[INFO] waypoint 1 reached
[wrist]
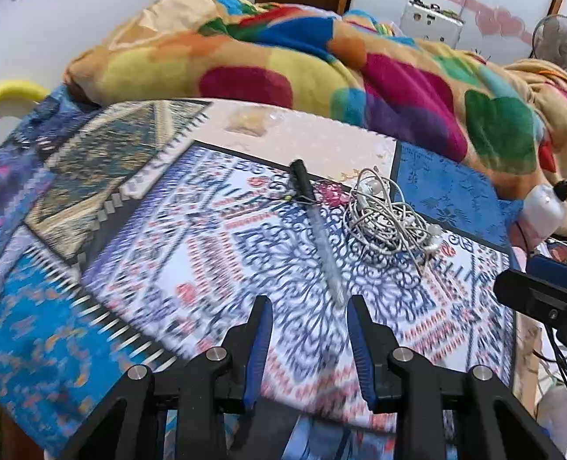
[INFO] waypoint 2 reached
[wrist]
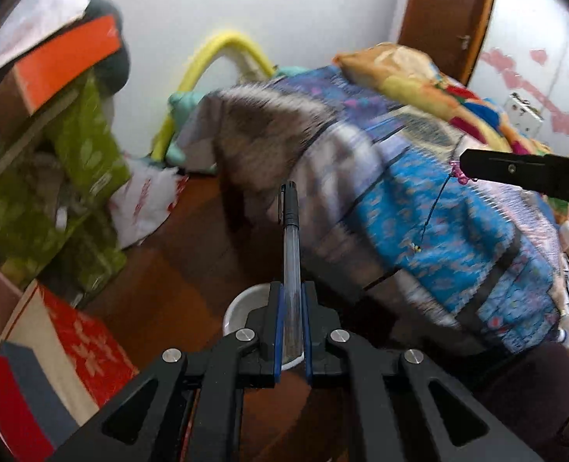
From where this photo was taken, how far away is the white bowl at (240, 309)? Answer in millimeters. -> Approximately 494 mm
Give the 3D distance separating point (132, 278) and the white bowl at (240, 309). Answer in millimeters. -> Approximately 440 mm
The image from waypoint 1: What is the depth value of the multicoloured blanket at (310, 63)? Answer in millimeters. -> Approximately 322 mm
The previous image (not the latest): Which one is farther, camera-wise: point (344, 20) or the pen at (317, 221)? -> Point (344, 20)
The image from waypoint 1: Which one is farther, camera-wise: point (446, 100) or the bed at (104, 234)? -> Point (446, 100)
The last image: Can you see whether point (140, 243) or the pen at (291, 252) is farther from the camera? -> Point (140, 243)
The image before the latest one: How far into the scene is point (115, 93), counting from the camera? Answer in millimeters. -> Approximately 351 mm
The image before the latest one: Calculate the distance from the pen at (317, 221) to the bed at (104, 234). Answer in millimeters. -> Approximately 170 mm
